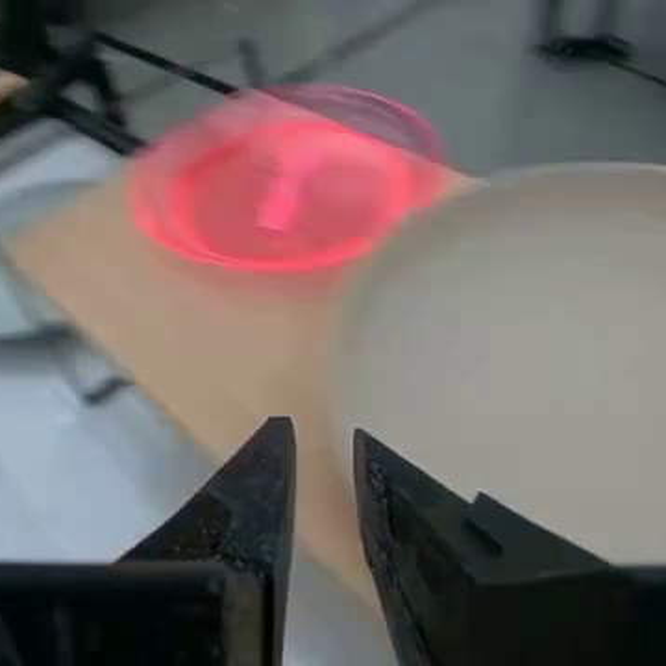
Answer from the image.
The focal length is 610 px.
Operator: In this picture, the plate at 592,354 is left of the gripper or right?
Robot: Right.
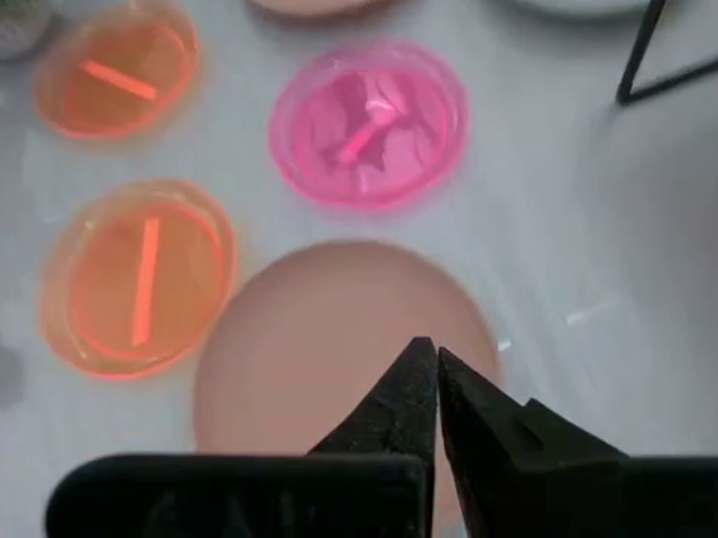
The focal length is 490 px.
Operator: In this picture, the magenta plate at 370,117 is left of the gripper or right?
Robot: Left.
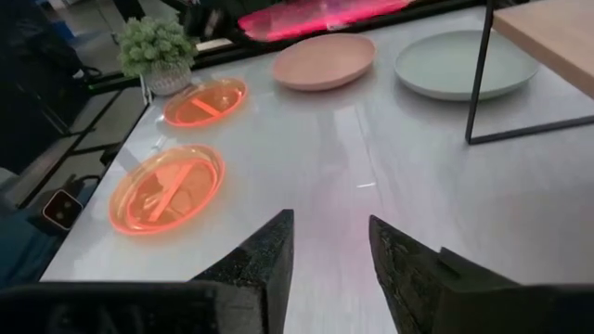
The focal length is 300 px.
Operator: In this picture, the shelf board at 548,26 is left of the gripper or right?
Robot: Right.
